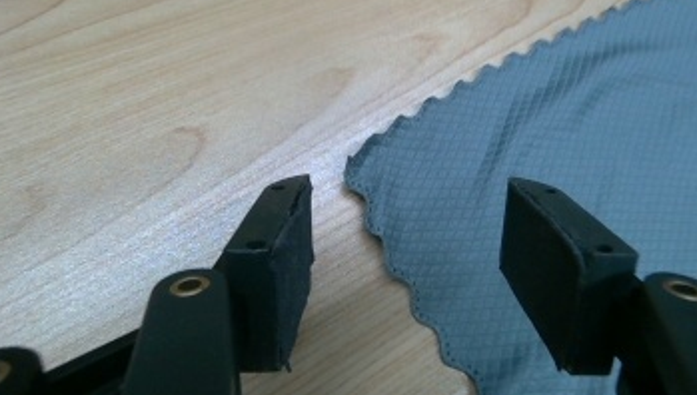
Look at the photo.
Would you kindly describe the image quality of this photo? Slightly soft and grainy, with a bright sheen
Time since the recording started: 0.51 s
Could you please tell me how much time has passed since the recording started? 0.51 seconds have passed since the recording started.
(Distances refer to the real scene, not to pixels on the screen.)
How far is the spot at 96,36 located from the spot at 164,306? No need to be exact. Tell me briefly. Roughly 11 cm in a straight line.
Please verify whether the lens is less than 20 cm from the cloth at 642,146. Yes.
Give me the range from the camera to the spot at 428,34. No need to be exact. Answer in a sentence. That's 15 cm.
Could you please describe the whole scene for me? Two black gripper fingers reach in from the bottom of the view, spread apart above a pale wood-grain surface. A blue-grey cloth with a fine grid texture and a scalloped edge covers the right side, with one corner pointing toward the left.
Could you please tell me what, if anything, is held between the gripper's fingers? The gripper isn't holding anything; its fingers are open.
